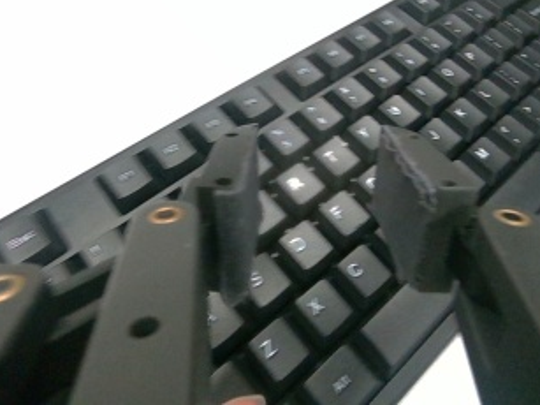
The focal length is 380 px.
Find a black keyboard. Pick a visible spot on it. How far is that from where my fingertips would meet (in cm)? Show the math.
Where the fingertips would meet: pixel (309, 177), depth ≈ 10.8 cm
Black keyboard: pixel (516, 71), depth ≈ 17.9 cm
Forward = object depth − fingertip depth = 17.9 − 10.8 = 7.1 cm
Right of the fingertips ≈ 10.1 cm
Down from the fingertips ≈ -5.3 cm
Total distance = √(forward² + right² + down²) = √(7.1² + 10.1² + (-5.3)²) = 13.4 cm
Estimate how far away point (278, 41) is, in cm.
20.7
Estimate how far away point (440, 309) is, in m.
0.125
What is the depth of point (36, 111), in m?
0.171
